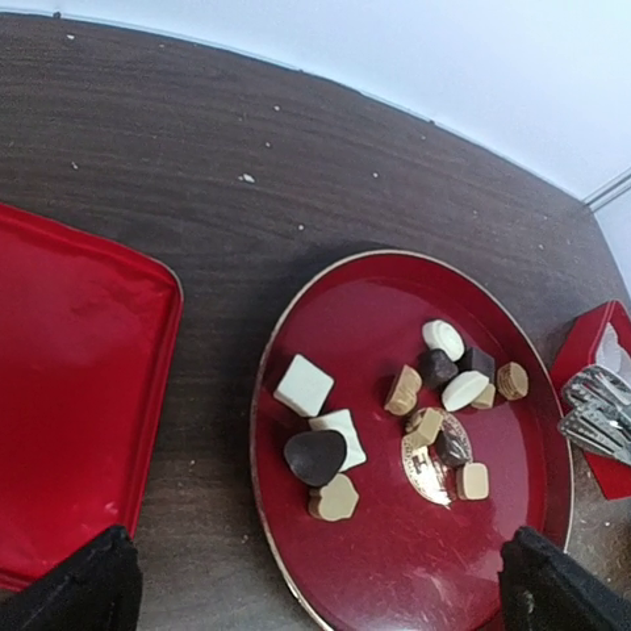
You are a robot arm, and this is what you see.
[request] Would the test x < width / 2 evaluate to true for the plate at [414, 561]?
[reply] No.
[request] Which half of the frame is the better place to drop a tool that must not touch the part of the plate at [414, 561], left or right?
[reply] Left.
